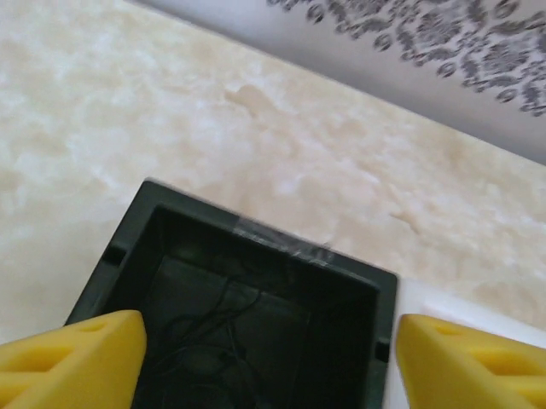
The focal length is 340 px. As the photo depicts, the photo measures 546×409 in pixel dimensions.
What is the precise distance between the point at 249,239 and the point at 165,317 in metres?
0.086

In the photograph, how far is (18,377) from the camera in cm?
6.1

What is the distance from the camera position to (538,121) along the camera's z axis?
0.302 metres

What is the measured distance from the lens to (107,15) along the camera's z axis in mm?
265

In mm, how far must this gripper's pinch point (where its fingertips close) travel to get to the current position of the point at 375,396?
65

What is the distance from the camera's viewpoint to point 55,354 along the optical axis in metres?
0.073

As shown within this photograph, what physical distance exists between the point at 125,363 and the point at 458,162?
309mm

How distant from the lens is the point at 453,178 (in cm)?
29.0

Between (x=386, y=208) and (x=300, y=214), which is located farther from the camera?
(x=386, y=208)

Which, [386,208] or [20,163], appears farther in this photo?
[386,208]

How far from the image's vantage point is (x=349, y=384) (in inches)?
5.44

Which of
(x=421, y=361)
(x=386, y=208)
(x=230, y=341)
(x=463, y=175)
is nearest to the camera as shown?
(x=421, y=361)

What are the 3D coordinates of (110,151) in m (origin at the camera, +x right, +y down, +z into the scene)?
(-0.105, -0.037, 0.223)

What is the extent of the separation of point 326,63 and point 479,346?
0.279 m

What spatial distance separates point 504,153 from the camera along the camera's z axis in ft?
1.047

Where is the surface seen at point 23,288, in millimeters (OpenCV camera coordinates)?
(-132, 44, 180)

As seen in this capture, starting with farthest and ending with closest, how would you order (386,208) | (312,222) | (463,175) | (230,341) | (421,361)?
(463,175)
(386,208)
(312,222)
(230,341)
(421,361)

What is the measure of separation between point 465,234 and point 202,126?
0.225m

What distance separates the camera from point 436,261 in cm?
25.3

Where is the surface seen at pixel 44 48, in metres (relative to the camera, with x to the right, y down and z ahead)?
(-0.161, -0.115, 0.240)

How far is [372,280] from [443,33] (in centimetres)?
21.8

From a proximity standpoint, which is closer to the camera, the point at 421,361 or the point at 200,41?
the point at 421,361

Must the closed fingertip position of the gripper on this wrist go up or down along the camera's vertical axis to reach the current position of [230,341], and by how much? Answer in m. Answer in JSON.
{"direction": "down", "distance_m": 0.043}

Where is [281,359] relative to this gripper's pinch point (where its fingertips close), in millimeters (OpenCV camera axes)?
(7, 55, 102)

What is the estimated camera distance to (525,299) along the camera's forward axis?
260mm

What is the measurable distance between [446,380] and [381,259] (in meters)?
0.177

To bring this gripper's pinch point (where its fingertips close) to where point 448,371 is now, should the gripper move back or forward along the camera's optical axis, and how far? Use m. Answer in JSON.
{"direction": "back", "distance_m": 0.024}
